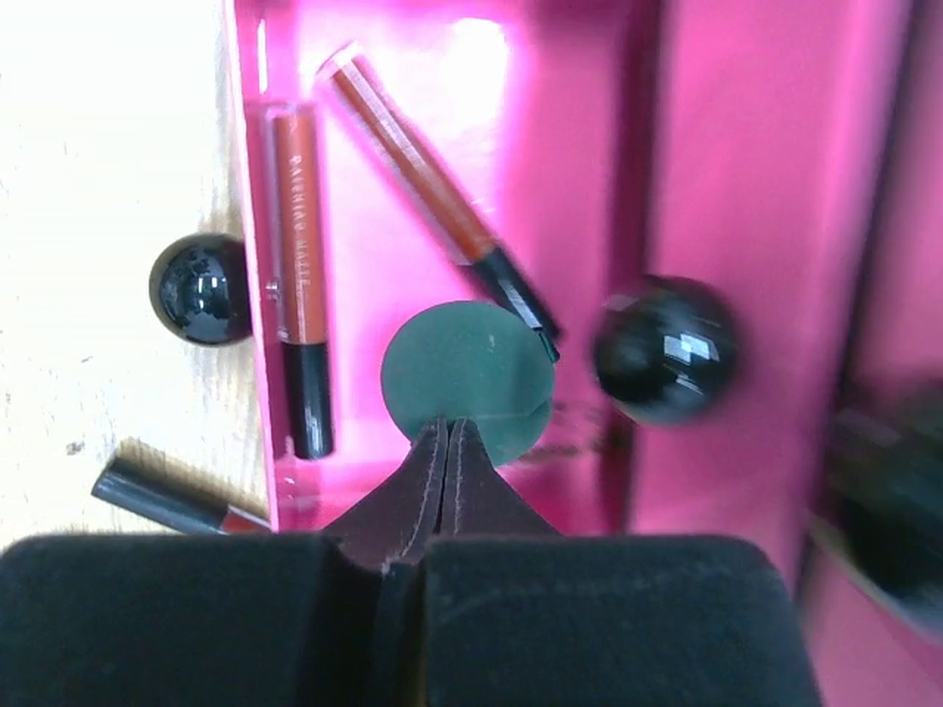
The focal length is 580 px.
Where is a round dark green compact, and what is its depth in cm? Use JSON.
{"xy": [463, 360], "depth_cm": 14.2}
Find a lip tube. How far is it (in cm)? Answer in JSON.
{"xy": [345, 72], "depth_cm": 15.8}
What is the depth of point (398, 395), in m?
0.15
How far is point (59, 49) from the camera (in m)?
0.15
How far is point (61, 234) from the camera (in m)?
0.16
